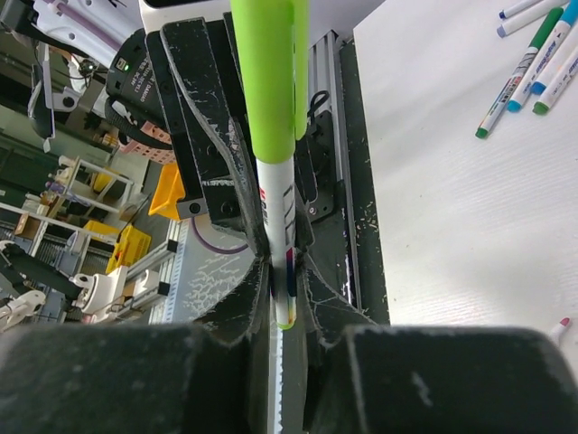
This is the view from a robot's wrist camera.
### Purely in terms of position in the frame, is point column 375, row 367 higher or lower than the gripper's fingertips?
Lower

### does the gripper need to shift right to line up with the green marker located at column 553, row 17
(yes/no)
Yes

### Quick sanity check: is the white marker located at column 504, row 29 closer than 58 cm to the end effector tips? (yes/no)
Yes

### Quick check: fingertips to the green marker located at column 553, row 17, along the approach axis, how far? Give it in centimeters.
28.8

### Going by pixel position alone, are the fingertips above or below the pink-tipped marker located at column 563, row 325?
Above

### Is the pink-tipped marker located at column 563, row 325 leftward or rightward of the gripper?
right

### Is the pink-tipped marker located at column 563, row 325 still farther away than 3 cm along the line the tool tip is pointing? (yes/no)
No

